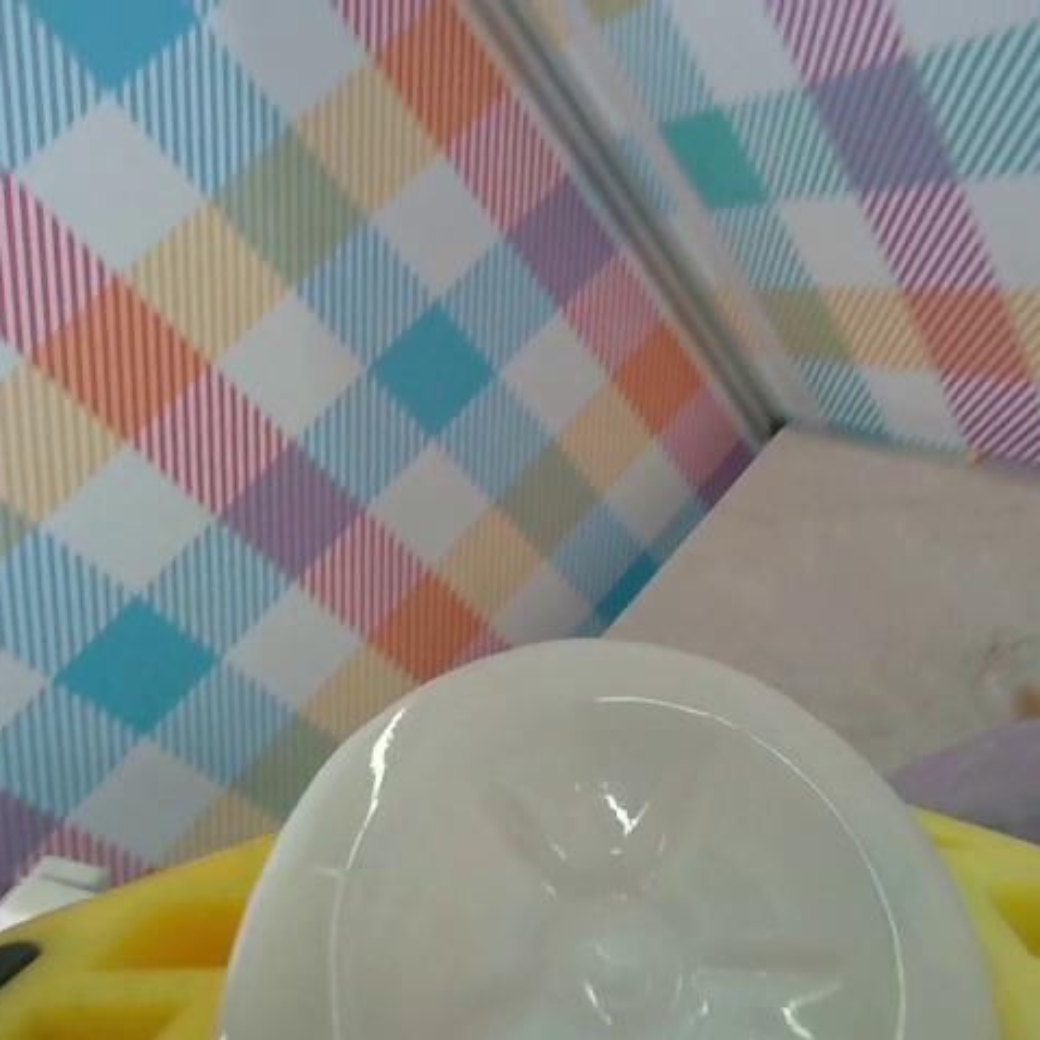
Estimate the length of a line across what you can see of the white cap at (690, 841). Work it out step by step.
True span ≈ 5.1 cm
Endpoints: (278, 841), (928, 841)
Apparent span = 928 - 278 = 650 px
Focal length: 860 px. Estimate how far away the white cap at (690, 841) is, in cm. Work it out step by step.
Distance = focal length · true span / apparent span = 860 · 5.1 / 650 = 6.7 cm
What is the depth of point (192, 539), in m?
0.686
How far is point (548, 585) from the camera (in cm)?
87.8
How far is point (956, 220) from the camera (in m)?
0.570
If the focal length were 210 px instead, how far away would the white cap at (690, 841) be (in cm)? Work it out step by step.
Distance = focal length · true span / apparent span = 210 · 5.1 / 650 = 1.6 cm
